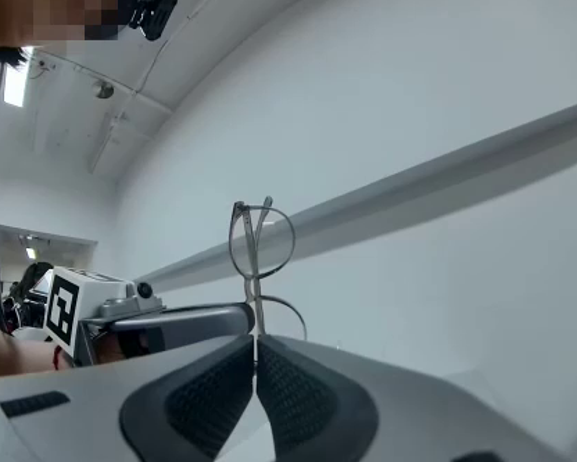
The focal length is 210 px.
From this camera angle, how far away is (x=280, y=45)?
1139 millimetres

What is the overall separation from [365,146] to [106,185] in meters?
3.378

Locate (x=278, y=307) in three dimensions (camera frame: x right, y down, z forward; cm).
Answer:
(-4.2, 35.3, 93.7)

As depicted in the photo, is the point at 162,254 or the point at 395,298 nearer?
the point at 395,298

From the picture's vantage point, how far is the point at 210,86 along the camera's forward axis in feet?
4.967

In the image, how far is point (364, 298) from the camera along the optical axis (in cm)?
75.7

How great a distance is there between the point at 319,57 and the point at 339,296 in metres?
1.186

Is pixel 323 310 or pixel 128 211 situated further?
pixel 128 211

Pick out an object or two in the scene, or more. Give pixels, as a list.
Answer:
- glasses (261, 244)

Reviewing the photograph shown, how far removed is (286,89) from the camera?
3.382ft

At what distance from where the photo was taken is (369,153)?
2.420 ft

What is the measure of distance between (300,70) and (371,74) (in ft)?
1.369

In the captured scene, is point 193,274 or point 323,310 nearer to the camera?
point 323,310

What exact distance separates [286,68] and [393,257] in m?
1.154

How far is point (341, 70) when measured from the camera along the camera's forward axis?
86.5cm

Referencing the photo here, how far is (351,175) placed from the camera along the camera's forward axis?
29.91 inches

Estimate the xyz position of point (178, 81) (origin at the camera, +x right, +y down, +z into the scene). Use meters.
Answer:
(-0.990, -1.444, 1.563)

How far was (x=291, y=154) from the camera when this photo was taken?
0.927m
